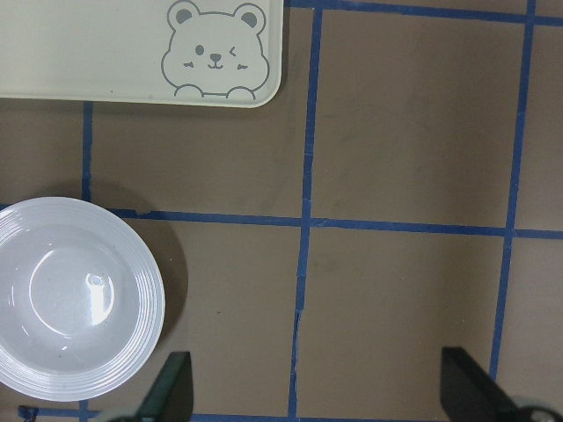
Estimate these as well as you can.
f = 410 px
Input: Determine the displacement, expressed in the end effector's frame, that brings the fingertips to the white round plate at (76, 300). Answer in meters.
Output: left: 0.25 meters, then down: 0.08 meters, then forward: 0.29 meters
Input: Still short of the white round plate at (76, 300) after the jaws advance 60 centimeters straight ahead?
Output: no
